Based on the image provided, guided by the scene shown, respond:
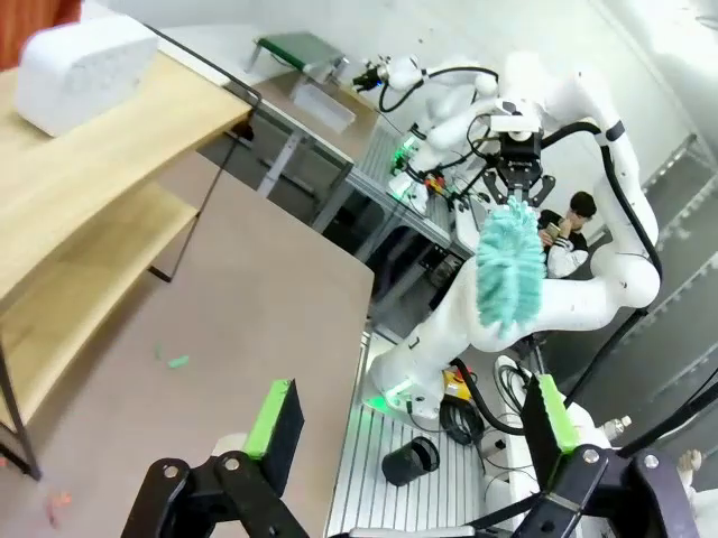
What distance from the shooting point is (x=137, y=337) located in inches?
21.16

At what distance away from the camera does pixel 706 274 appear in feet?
6.22

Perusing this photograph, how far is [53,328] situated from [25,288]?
18.3 cm

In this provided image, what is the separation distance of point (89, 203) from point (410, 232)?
193.7cm

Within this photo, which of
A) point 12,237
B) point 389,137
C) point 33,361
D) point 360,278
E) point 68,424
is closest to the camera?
point 12,237

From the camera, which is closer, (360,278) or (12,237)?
(12,237)

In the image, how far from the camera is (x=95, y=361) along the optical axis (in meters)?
0.47

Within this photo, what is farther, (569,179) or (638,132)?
(569,179)

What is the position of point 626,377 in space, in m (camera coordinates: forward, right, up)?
(2.145, 1.706, -0.652)

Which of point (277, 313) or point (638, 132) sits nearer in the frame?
point (277, 313)

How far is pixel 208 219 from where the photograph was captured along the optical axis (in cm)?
80.2

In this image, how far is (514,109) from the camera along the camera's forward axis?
2.027 feet

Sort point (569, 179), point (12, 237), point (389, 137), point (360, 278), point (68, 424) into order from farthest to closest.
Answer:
point (569, 179) > point (389, 137) > point (360, 278) > point (68, 424) > point (12, 237)

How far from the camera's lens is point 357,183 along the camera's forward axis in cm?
184.4

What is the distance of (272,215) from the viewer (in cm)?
94.4

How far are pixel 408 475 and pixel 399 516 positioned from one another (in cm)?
9.6

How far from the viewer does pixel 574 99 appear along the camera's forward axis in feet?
2.12

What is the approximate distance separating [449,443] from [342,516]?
0.39 metres

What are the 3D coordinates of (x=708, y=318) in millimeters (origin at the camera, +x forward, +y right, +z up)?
(1746, 2060, -259)

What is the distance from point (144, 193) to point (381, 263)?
1805 millimetres

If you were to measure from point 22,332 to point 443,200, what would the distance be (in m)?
2.25

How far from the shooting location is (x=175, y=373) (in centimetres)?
54.1

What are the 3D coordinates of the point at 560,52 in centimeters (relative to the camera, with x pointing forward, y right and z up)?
(270.8, 165.9, 183.8)
